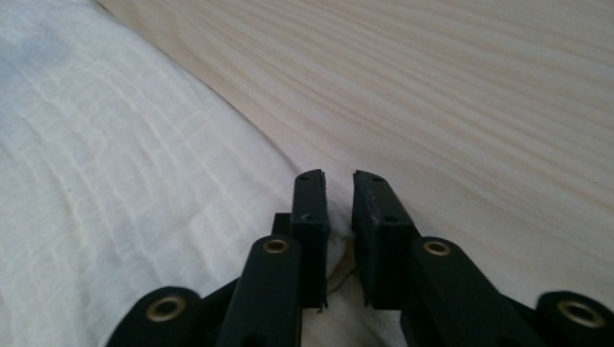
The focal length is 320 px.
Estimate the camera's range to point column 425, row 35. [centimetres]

15.9

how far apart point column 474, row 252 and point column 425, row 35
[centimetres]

11.1

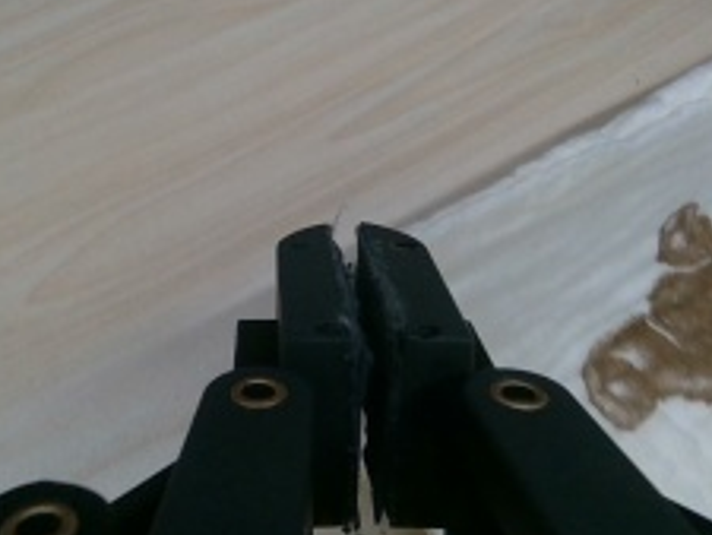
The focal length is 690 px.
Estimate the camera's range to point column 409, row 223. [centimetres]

20.1

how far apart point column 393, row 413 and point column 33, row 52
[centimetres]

19.9

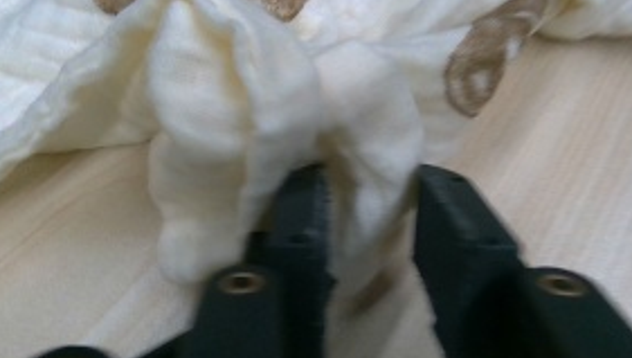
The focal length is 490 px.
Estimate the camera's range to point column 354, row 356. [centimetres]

11.1

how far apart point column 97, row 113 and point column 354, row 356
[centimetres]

8.4

